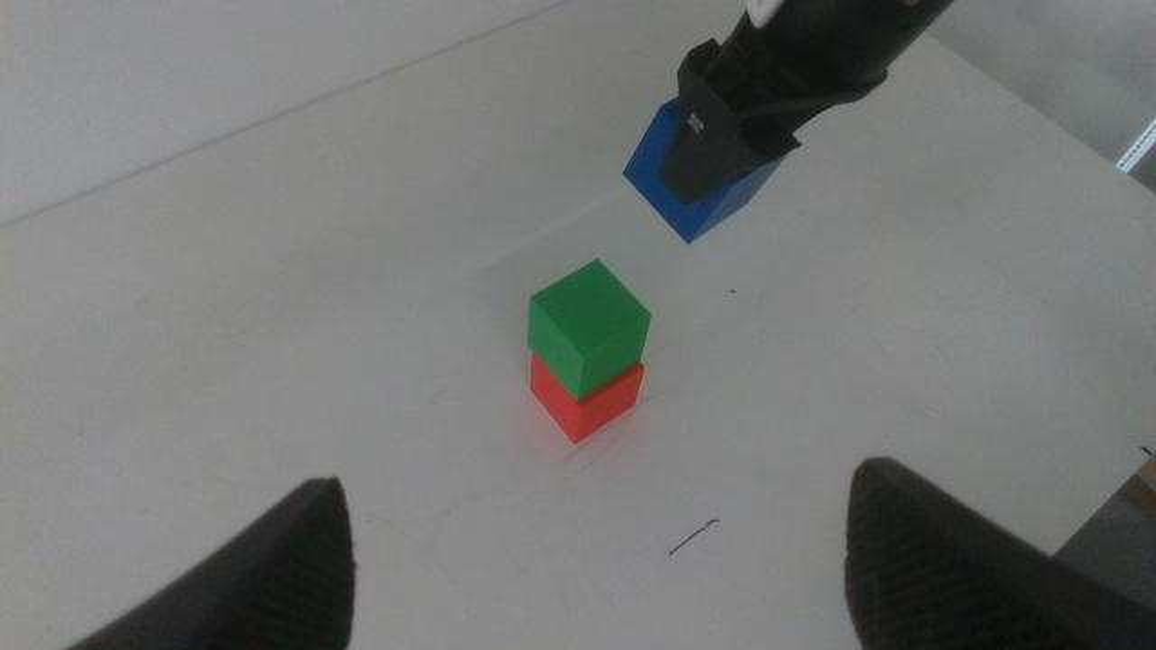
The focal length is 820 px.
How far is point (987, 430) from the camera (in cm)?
54.6
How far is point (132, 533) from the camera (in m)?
0.483
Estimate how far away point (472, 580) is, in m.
0.476
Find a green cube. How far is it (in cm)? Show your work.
Position in the image: (587, 315)
Edge pixels: (550, 285), (624, 370)
Span in pixels = sqrt((624 - 550)^2 + (370 - 285)^2) = 113 px
True span: about 6.8 cm
Depth = focal length * true span / span in pixels = 820 * 6.8 / 113 = 49.3 cm
